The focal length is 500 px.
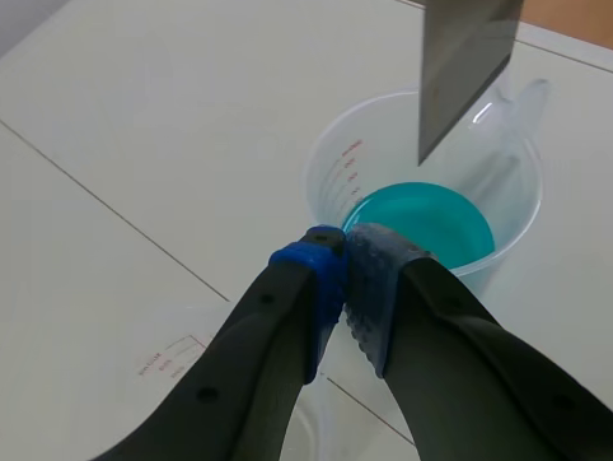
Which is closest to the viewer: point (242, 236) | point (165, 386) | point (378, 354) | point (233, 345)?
point (233, 345)

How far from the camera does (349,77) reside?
35.6 centimetres

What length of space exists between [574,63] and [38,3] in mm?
505

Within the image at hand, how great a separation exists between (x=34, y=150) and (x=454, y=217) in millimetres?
317

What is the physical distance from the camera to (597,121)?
299 millimetres

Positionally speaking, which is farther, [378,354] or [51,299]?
[51,299]

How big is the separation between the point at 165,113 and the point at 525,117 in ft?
0.823

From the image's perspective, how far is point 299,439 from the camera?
9.41 inches

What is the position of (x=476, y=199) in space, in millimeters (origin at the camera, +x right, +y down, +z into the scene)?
(95, -17, 281)

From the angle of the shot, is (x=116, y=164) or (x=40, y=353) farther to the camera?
(x=116, y=164)

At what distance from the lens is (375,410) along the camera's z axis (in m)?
0.246

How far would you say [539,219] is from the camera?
0.278 m

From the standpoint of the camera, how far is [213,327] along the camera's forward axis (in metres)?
0.283

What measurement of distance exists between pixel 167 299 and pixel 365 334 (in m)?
0.202

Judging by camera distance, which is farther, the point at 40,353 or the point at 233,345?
the point at 40,353

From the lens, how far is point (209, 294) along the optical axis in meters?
0.295

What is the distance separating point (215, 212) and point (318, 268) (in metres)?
0.222

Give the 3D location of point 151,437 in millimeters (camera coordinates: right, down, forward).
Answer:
(-19, 26, 62)

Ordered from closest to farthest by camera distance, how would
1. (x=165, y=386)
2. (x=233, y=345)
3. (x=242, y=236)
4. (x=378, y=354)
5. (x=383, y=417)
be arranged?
(x=233, y=345) < (x=378, y=354) < (x=383, y=417) < (x=165, y=386) < (x=242, y=236)

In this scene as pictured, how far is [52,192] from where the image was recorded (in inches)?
14.07

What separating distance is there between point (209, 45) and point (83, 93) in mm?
110

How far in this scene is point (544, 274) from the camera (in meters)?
0.262

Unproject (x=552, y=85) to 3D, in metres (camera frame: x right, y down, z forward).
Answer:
(0.156, -0.092, 0.317)
